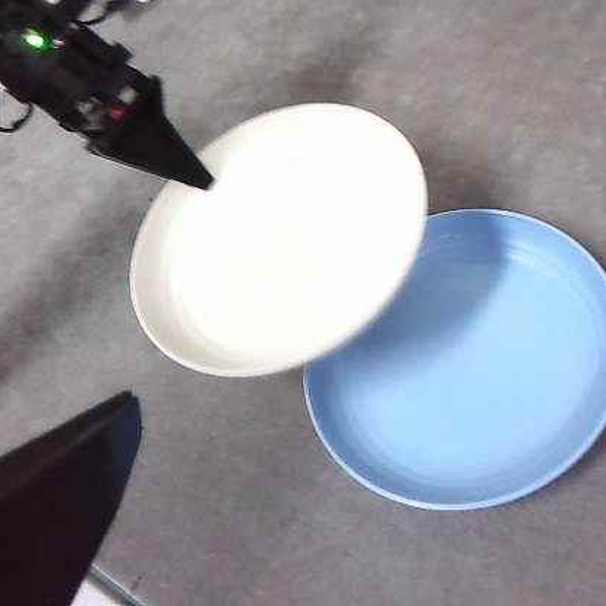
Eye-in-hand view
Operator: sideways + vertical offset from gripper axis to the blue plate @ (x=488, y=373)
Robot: Right: 0.065 m / down: 0.145 m.
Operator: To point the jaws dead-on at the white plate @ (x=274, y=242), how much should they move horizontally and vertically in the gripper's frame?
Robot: Left: 0.072 m / down: 0.081 m.
